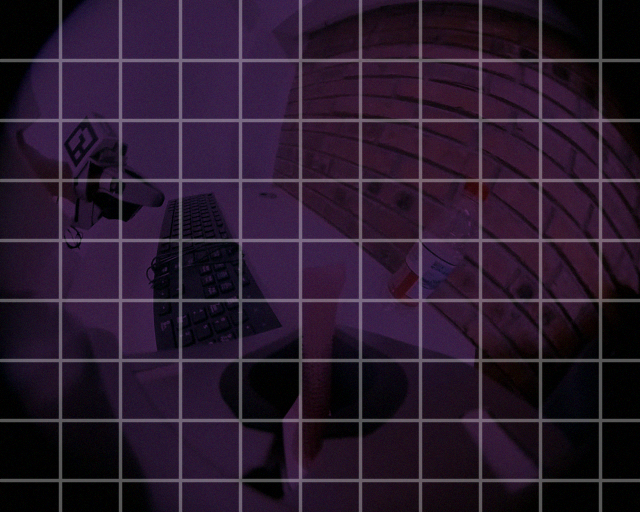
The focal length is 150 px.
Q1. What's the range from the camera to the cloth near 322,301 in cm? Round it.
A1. 9

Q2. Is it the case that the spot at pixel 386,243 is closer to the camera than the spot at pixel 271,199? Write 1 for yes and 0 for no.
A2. 1

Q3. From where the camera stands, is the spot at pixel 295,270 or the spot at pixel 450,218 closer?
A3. spot at pixel 450,218

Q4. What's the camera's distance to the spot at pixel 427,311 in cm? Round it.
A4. 25

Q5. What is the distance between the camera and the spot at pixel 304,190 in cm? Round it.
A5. 50

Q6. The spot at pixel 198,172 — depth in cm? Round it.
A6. 47

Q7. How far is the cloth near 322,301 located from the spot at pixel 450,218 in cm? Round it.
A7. 18

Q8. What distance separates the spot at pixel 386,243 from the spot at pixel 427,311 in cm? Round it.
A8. 17

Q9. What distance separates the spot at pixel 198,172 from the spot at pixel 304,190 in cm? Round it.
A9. 45

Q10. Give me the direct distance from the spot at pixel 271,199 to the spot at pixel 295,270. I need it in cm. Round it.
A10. 34

